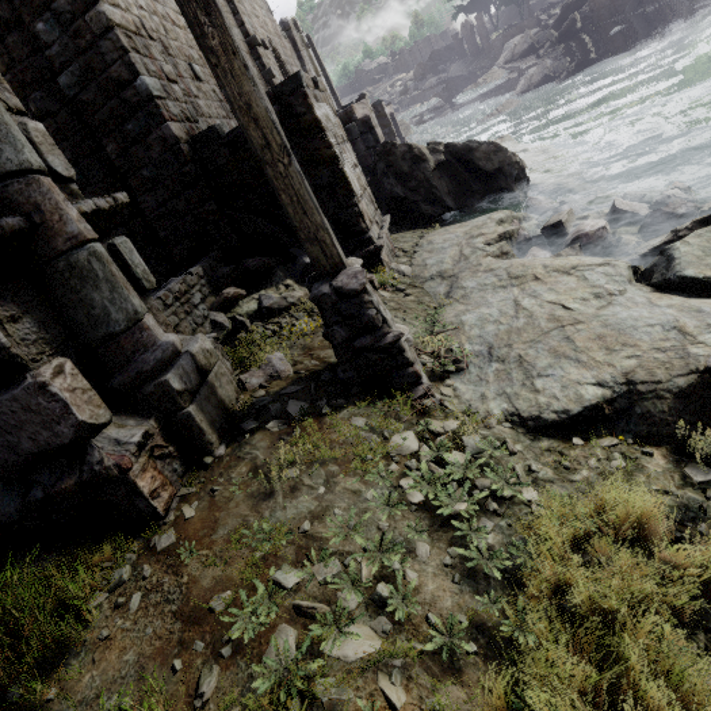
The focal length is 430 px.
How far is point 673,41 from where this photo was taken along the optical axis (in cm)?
2407

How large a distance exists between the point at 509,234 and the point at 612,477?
250 inches

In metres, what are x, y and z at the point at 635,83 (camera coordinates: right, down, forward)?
(14.16, -13.87, 21.99)

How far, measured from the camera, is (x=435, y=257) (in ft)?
27.6

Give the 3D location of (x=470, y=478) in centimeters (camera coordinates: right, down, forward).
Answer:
(85, 91, 335)

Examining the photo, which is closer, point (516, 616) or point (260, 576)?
point (516, 616)

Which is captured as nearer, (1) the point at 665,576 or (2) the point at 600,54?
(1) the point at 665,576

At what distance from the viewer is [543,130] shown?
20776mm

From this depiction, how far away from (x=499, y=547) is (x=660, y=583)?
32.4 inches

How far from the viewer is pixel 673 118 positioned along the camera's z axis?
1445 centimetres

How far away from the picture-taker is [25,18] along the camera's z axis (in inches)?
241

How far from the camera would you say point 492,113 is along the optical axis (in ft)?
101

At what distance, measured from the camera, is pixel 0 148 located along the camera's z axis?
295 centimetres

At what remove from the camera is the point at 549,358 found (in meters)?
4.34

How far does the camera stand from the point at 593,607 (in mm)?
2342

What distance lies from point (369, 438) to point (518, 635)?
5.53ft

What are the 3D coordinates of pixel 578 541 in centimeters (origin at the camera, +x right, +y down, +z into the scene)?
(136, 113, 282)

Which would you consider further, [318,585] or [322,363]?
[322,363]

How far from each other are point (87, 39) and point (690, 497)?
9.15 meters

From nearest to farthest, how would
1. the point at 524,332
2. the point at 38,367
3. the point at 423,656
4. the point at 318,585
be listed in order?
the point at 423,656 → the point at 318,585 → the point at 38,367 → the point at 524,332

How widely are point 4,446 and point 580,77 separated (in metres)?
36.9

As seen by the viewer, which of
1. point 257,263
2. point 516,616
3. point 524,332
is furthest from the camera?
point 257,263

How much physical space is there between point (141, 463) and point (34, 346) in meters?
1.15
